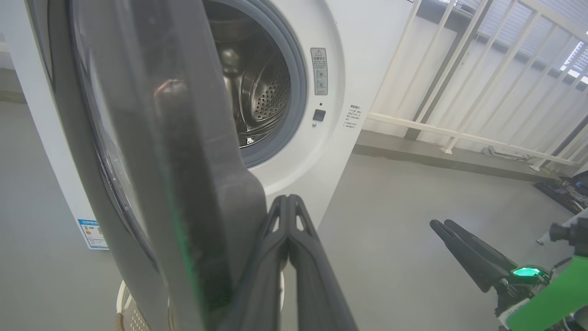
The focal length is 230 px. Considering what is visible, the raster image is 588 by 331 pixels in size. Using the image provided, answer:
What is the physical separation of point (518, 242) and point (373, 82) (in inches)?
48.42

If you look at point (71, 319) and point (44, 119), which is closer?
point (44, 119)

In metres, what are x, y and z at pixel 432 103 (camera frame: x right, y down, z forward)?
(0.831, -0.343, 1.329)

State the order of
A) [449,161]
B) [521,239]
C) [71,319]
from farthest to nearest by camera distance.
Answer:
[449,161] > [521,239] > [71,319]

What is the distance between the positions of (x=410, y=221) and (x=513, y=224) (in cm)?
67.1

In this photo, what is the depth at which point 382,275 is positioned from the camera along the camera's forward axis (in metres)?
0.72

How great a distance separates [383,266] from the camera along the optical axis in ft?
2.46

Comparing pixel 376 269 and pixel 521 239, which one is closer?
pixel 376 269

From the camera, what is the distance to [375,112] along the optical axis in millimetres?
1347

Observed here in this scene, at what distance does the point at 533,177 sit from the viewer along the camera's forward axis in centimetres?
154.1

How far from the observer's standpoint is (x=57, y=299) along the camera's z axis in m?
0.46

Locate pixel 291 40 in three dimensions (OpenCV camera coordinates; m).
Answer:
(-0.001, -0.193, 0.360)

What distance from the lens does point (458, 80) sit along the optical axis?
1241 mm

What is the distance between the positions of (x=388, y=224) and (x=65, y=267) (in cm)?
104.4

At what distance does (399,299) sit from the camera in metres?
0.66

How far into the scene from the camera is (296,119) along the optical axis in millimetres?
445

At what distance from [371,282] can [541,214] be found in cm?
141.9

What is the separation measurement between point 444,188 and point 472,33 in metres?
0.83

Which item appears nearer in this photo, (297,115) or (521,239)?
(297,115)

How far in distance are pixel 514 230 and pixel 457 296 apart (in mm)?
714

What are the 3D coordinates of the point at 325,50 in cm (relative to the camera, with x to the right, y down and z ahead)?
(5.6, -18.5, 37.7)

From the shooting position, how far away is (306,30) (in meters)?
0.36

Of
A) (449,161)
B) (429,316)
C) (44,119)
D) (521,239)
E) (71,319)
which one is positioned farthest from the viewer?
(449,161)
